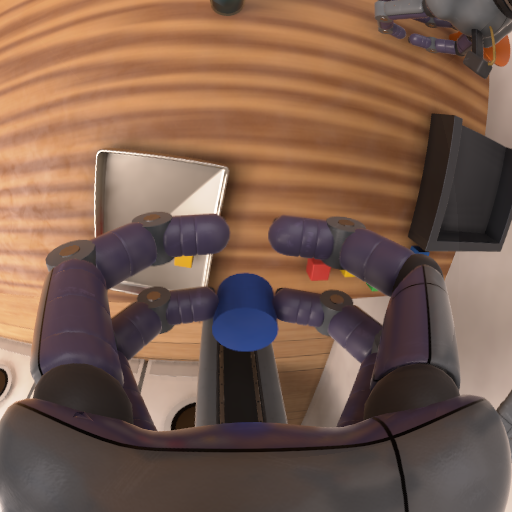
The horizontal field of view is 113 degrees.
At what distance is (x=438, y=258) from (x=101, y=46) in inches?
26.78

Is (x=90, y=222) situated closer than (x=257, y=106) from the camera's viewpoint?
No

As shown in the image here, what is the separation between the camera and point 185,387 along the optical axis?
146.1 centimetres

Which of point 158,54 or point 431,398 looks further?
point 158,54

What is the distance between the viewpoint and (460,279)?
2.119 ft

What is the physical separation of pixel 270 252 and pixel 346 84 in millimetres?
272

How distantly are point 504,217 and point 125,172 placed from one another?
0.694 m

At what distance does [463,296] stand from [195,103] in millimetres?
873

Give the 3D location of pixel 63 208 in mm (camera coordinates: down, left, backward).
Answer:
(-74, 300, -321)

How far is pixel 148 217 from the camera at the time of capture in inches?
4.28

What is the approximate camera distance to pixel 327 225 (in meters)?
0.112

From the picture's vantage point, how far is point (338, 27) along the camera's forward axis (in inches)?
9.39

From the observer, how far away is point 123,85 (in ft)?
0.834

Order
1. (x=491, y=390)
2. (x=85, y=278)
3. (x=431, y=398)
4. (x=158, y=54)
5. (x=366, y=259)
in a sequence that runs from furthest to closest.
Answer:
(x=491, y=390) > (x=158, y=54) > (x=366, y=259) > (x=85, y=278) > (x=431, y=398)

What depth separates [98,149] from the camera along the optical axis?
11.42 inches

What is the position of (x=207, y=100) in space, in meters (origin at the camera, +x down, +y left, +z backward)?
(-0.195, 0.061, -0.281)

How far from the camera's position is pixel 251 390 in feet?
2.053

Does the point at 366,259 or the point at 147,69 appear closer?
the point at 366,259

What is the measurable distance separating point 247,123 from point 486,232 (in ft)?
1.783

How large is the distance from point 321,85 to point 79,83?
1.083ft

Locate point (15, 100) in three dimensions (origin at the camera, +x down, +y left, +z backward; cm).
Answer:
(-24.1, 37.3, -22.2)

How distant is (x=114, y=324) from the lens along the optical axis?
108mm

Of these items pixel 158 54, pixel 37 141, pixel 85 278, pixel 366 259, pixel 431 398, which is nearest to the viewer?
pixel 431 398
